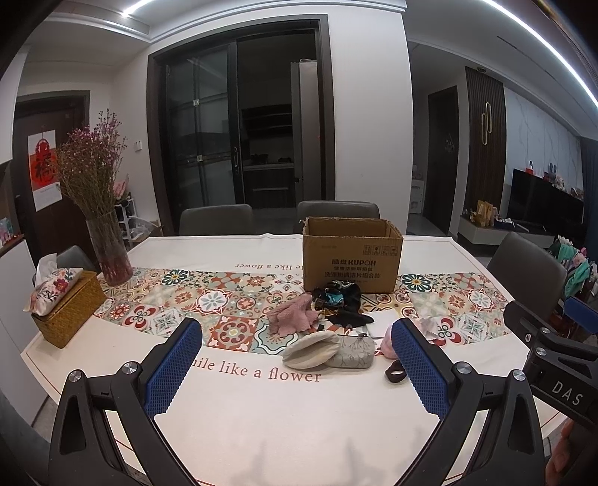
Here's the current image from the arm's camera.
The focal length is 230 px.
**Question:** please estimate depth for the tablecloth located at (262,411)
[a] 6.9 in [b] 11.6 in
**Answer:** b

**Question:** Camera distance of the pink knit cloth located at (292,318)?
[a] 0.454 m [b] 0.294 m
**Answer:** a

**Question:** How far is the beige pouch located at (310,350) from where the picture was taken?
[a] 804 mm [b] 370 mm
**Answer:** b

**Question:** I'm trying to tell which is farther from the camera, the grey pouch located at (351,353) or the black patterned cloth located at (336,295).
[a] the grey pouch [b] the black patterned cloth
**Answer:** b

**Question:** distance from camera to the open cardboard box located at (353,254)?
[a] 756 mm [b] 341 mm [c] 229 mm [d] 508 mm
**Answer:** d

